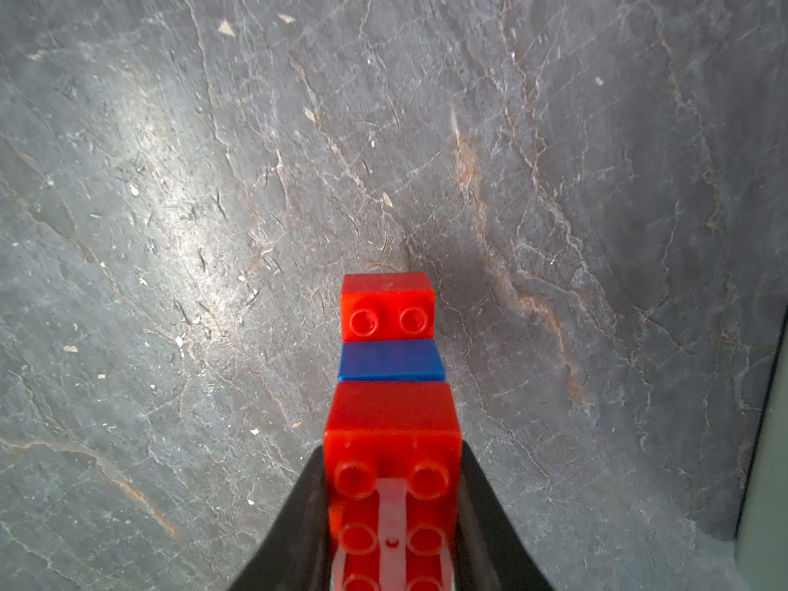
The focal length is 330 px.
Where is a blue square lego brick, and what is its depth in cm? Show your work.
Pixel: (372, 360)
Edges: (341, 360), (441, 360)
Span in the image = 441 - 341 = 100 px
Physical span ≈ 3.0 cm
Distance = focal length × physical span / span in the image = 330 × 3.0 / 100 = 9.9 cm
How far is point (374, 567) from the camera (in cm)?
7.7
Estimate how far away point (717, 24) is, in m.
0.14
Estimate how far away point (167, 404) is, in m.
0.18
